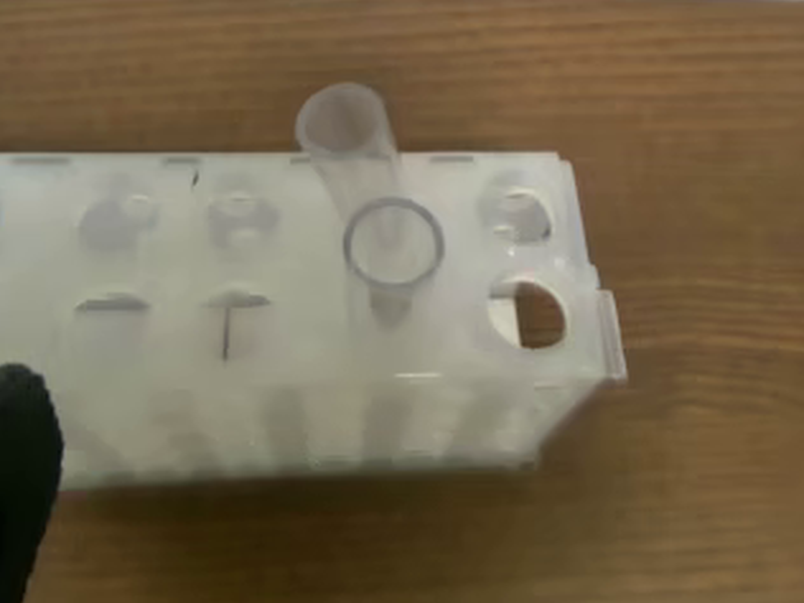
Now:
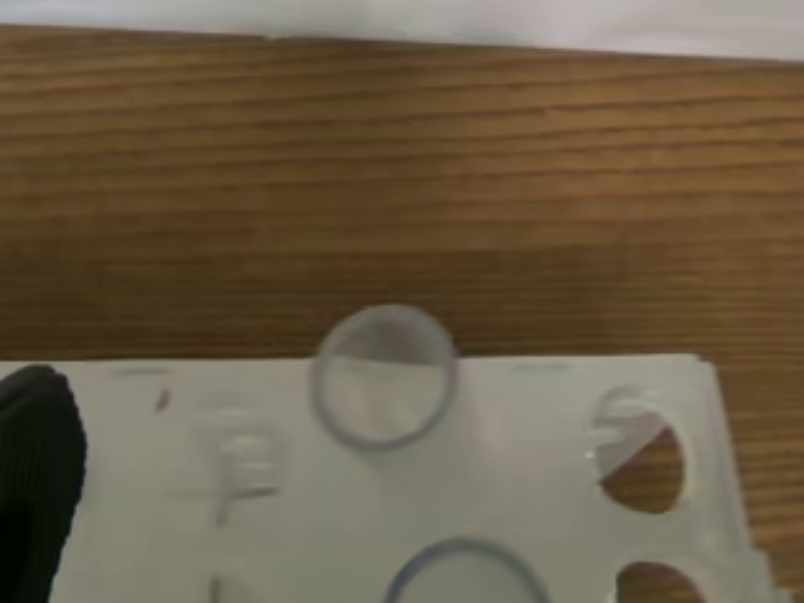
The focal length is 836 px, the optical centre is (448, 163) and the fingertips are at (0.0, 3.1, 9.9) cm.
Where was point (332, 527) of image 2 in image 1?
[306, 254]
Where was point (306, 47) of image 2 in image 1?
out of view
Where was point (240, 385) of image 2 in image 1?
[247, 169]
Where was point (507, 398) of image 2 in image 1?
[427, 179]
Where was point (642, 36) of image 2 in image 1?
out of view
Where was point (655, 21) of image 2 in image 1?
out of view
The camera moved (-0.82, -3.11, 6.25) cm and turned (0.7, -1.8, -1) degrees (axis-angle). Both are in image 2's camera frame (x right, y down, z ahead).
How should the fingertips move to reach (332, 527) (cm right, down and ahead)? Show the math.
In image 1: (306, 254)
Lens distortion: small
With the camera's turn undone = (306, 254) rotated by (-0.7, 1.8, 1) degrees = (331, 262)
Disparity in y = 262 − 527 = -265 px
Pixels from centre = 262 − 163 = 99 px
Depth = (focal length × move down − pixels from centre × move ahead) / disparity = (836 × (-3.11) − 99 × 6.25) / (-265) = (-2599.96 − 618.75) / (-265) = -3218.71 / (-265) = 12.1 cm
Right of the camera = (x − centre x) × depth / focal length = (332 − 448) × 12.1 / 836 = -1.7 cm
Down from the camera = (y − centre y) × depth / focal length = (527 − 163) × 12.1 / 836 = 5.3 cm
From the fingertips = (right, down, depth) − fingertips = (-1.7, 5.3, 12.1) − (0.0, 3.1, 9.9) = (-1.7, 2.2, 2.2) cm
Between the fingers? no
